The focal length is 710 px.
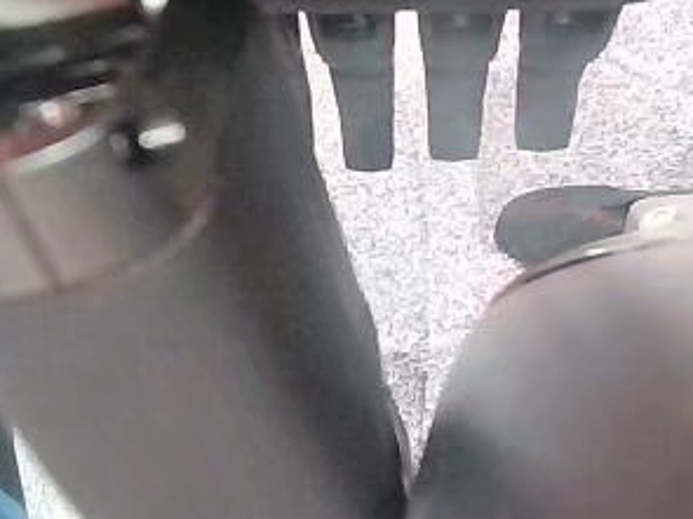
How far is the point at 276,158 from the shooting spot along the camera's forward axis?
0.193ft

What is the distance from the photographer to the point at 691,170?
0.547 meters

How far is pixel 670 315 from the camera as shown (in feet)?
0.325

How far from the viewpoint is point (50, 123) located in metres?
0.052

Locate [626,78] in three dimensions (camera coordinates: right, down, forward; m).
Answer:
(0.222, -0.145, 0.549)

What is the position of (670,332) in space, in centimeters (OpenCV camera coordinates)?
(4.4, 1.0, 9.7)

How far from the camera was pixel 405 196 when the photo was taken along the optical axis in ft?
1.946

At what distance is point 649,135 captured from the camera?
548 millimetres

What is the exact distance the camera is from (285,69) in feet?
0.206

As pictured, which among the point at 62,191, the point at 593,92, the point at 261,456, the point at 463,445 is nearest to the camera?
the point at 62,191

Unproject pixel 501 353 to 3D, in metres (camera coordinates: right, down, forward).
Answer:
(0.023, 0.014, 0.104)

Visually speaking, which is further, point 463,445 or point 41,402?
point 463,445

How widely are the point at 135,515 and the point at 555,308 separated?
64mm

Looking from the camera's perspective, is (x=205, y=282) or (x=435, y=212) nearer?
(x=205, y=282)

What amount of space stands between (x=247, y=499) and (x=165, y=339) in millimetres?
22

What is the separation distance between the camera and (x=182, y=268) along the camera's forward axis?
0.054m

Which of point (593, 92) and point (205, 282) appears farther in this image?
point (593, 92)

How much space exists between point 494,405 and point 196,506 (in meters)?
0.042

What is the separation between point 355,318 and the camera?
0.073 metres

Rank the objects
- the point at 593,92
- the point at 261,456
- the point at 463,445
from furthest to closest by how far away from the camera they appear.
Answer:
the point at 593,92
the point at 463,445
the point at 261,456

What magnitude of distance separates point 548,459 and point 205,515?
4.1 cm

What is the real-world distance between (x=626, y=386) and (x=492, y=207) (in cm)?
50.8
